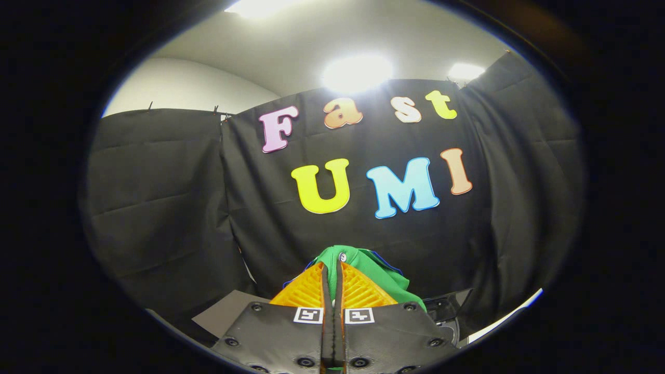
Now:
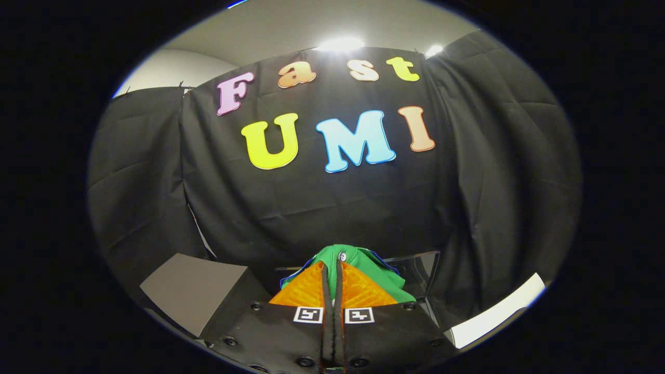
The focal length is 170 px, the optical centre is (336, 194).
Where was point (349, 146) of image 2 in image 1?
[398, 193]
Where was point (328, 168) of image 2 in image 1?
[378, 214]
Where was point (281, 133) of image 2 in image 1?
[332, 178]
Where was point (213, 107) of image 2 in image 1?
[258, 142]
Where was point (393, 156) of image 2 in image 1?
[436, 202]
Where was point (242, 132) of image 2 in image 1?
[292, 174]
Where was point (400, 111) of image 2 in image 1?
[442, 155]
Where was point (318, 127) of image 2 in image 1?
[368, 174]
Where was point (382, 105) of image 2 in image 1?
[426, 150]
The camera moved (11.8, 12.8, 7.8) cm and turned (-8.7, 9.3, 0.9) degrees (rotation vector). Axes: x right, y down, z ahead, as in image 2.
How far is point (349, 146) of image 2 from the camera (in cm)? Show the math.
Match in image 1: (398, 193)
Lens distortion: too large to triangulate
Estimated depth ≈ 81.4 cm
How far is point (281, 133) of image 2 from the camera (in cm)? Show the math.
Match in image 1: (332, 178)
Lens distortion: too large to triangulate
Estimated depth ≈ 80.9 cm
